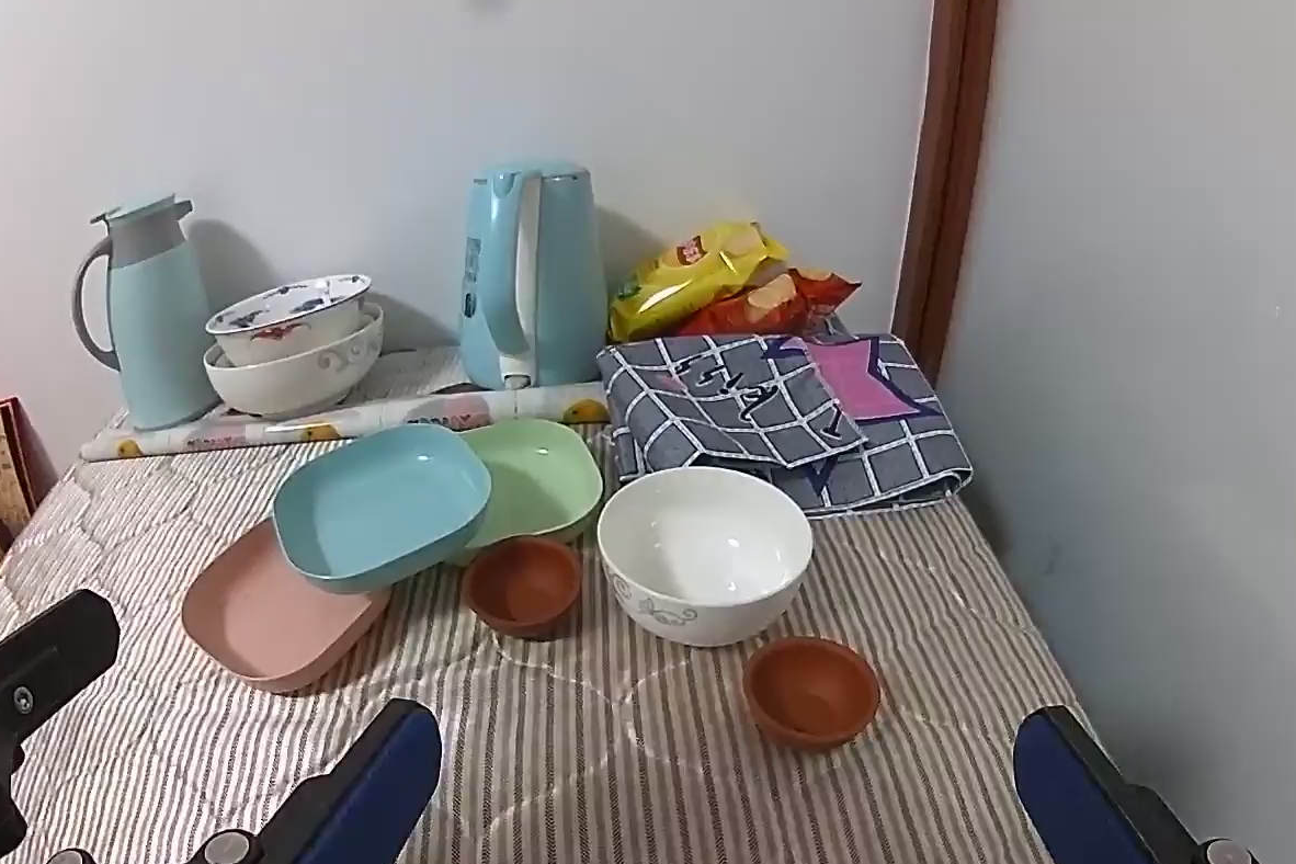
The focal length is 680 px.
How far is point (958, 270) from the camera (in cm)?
70.4
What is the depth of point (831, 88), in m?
0.61
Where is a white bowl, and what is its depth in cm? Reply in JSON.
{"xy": [705, 550], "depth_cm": 42.5}
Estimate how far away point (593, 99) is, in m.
0.58
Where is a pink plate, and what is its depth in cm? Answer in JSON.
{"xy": [277, 623], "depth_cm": 36.5}
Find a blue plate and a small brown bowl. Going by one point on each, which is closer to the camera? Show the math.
Blue plate: pixel (382, 507), depth ≈ 41.5 cm
Small brown bowl: pixel (811, 685), depth ≈ 36.0 cm
Depths: 36.0 < 41.5
Closer: small brown bowl
